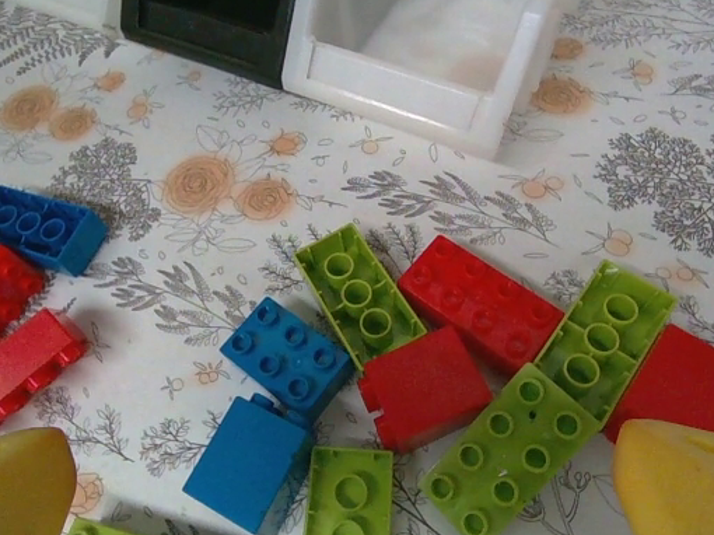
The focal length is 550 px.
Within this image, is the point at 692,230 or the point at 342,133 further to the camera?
the point at 342,133

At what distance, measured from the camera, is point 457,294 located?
233 millimetres

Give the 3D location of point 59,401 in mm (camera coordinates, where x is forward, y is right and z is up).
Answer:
(248, -137, -62)

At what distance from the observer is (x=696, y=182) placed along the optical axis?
27.1 centimetres

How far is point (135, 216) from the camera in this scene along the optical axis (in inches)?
11.60

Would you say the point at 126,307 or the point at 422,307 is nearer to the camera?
the point at 422,307

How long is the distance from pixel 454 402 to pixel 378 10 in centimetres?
24.8

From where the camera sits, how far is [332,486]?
8.21 inches

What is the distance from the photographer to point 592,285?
230mm

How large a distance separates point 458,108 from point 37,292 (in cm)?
23.0

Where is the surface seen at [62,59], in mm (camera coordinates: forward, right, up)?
(366, -206, 145)

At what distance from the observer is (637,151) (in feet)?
0.930

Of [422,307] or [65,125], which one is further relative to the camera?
[65,125]

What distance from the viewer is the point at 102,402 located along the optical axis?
0.246 meters

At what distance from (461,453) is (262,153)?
0.191 m

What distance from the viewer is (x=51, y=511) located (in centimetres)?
8.8

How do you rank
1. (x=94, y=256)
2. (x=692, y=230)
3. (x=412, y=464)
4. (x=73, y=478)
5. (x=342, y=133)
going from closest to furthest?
(x=73, y=478) < (x=412, y=464) < (x=692, y=230) < (x=94, y=256) < (x=342, y=133)

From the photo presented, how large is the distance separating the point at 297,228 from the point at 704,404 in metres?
0.187

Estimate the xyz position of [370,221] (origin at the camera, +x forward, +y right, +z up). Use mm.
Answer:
(278, 7, 23)

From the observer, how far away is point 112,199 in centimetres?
30.2

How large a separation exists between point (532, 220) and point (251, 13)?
23.7cm

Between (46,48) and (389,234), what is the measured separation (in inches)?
11.57

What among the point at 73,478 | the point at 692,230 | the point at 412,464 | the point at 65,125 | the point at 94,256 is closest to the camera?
the point at 73,478
